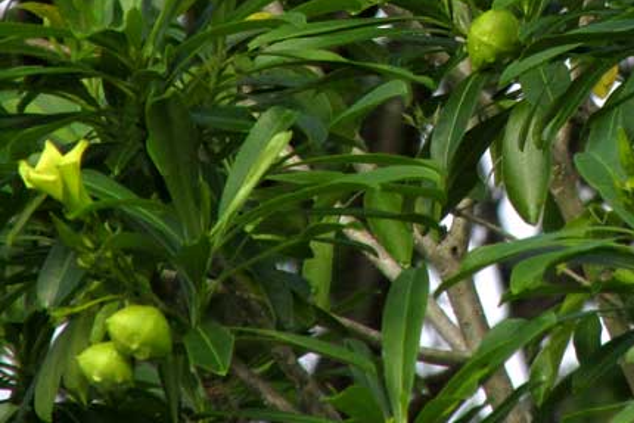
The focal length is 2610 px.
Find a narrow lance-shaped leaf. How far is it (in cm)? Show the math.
Position in the image: (176, 156)
Edge pixels: (162, 96), (193, 236)
Span in the image = sqrt((193 - 162)^2 + (236 - 96)^2) = 143 px
Physical span: about 7.3 cm
Depth = focal length * physical span / span in the image = 2610 * 7.3 / 143 = 133.2 cm
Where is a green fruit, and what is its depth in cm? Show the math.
Position in the image: (140, 332)
Edge pixels: (108, 319), (170, 345)
Span in the image = sqrt((170 - 108)^2 + (345 - 319)^2) = 67 px
Physical span: about 3.3 cm
Depth = focal length * physical span / span in the image = 2610 * 3.3 / 67 = 128.6 cm
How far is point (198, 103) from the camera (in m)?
1.422
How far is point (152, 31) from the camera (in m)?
1.366
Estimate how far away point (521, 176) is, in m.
1.495
